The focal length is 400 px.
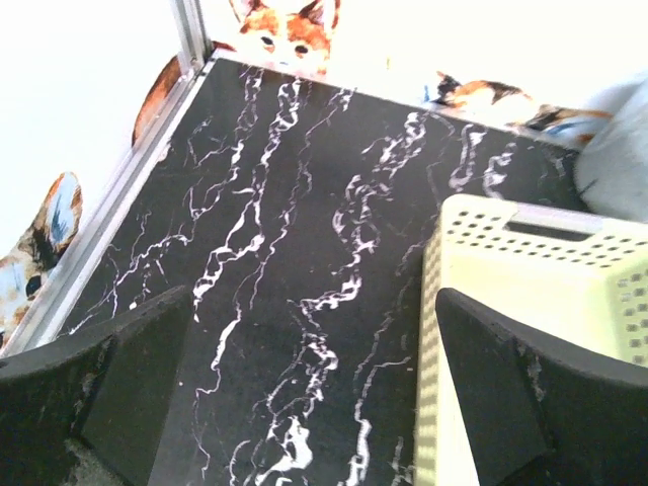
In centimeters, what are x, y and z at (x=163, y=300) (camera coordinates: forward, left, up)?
(12.7, 4.9, -1.7)

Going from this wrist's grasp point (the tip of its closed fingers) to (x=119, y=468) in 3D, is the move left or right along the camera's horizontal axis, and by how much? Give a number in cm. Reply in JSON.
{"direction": "left", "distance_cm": 4.8}

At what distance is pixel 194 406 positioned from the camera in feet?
1.11

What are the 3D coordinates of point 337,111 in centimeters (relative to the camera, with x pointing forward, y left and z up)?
(49.0, -2.6, 16.7)

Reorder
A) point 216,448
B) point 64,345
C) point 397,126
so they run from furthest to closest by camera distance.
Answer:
point 397,126
point 216,448
point 64,345

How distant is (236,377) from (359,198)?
223 millimetres

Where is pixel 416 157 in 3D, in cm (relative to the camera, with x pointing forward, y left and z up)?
(46.5, -11.8, 10.5)

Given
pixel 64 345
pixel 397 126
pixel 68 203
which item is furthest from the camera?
pixel 397 126

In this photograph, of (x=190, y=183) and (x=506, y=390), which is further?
(x=190, y=183)

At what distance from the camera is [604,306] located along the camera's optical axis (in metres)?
0.39

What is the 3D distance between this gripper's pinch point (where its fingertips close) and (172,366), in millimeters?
54

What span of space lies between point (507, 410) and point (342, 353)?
0.28 meters

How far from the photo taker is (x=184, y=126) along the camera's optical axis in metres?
0.47

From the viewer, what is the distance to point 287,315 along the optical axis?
377mm

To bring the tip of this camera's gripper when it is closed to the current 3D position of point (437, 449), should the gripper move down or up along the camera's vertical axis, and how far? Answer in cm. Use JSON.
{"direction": "down", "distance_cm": 11.5}

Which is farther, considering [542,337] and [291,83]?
[291,83]

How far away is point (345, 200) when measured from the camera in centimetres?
43.5

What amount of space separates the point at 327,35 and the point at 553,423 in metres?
0.51

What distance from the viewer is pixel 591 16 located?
0.39 m

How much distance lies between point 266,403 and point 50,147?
1.030ft

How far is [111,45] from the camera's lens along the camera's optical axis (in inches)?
16.22

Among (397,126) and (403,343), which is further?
(397,126)

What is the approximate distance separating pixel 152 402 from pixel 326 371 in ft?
0.85

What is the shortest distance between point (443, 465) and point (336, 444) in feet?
0.34

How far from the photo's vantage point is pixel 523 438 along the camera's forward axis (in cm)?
8.8

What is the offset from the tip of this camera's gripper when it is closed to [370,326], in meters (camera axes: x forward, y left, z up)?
(0.227, -0.052, -0.057)

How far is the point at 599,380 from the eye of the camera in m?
0.07
